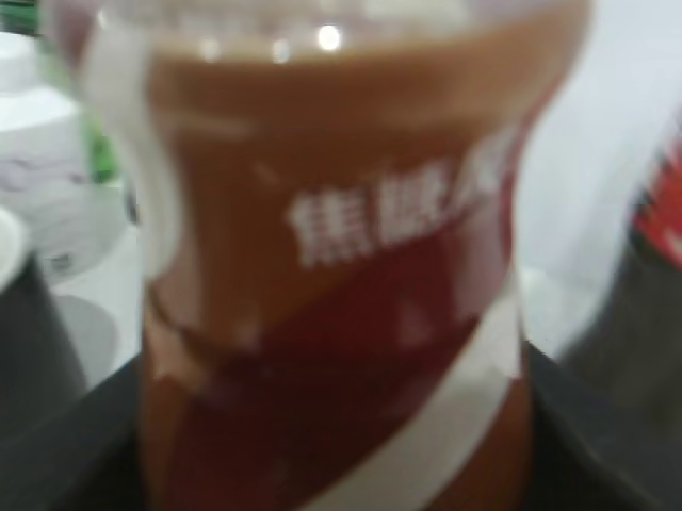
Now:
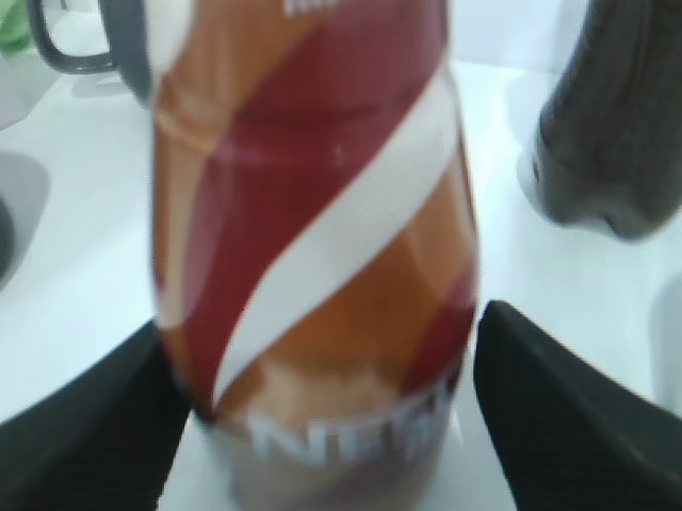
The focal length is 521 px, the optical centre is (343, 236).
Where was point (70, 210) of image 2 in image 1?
hidden
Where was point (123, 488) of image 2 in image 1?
on the gripper
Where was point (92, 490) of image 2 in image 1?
on the gripper
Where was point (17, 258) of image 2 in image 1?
hidden
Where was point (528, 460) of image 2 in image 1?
on the gripper
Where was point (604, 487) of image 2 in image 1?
on the gripper
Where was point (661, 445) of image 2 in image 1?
on the gripper
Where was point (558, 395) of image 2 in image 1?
on the gripper
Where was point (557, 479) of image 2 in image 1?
on the gripper
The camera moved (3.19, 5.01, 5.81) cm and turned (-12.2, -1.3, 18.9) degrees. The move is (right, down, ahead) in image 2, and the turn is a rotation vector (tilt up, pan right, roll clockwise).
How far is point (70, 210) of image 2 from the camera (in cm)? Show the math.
Match in image 1: hidden, so can't triangulate
Depth by eye ≈ 19.4 cm
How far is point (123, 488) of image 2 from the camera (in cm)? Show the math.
Match in image 1: it moves with the camera, so can't triangulate
Depth by eye ≈ 8.5 cm
